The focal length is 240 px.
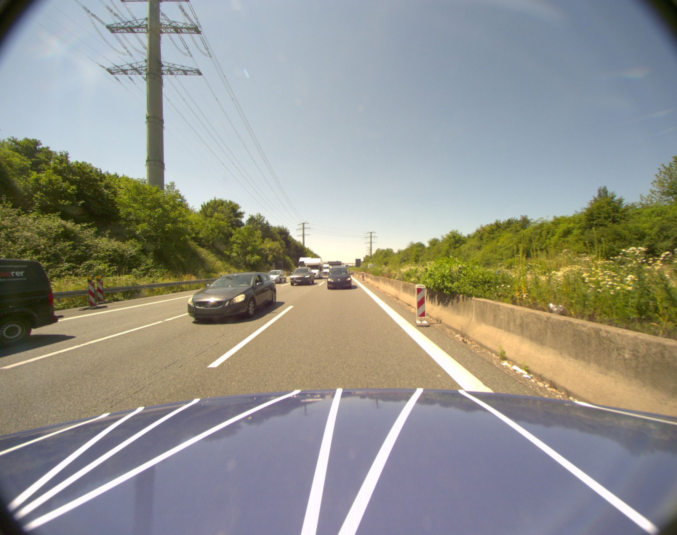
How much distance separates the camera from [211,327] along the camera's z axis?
700cm

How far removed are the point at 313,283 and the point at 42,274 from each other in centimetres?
1957

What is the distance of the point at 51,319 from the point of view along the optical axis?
19.1 ft

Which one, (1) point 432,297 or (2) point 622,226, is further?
(2) point 622,226

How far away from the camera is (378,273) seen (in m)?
18.7

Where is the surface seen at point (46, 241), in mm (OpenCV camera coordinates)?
(-17380, -1706, 14075)

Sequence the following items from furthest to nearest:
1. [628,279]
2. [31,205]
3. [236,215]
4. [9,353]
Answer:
[236,215] → [31,205] → [9,353] → [628,279]

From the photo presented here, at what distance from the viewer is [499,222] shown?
4472 cm

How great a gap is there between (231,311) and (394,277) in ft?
28.4

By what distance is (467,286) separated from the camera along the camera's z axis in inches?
215

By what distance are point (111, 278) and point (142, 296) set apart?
2.43 metres

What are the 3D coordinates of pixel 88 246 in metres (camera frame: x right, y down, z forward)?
(-17.40, -1.66, 16.46)

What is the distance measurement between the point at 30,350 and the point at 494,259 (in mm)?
45498

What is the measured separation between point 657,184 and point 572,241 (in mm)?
13317

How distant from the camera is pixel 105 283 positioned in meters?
13.3

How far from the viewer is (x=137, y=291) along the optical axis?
49.0ft

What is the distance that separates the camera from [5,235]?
1280 centimetres

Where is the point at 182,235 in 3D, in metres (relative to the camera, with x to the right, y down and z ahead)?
(-16.77, -3.70, 25.40)

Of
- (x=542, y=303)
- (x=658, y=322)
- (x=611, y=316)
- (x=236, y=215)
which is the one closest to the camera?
(x=658, y=322)

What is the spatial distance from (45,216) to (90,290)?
20.6 feet

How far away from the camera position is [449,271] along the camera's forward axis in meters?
5.99

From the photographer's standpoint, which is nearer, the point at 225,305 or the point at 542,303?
the point at 542,303

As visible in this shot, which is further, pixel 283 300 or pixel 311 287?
pixel 311 287
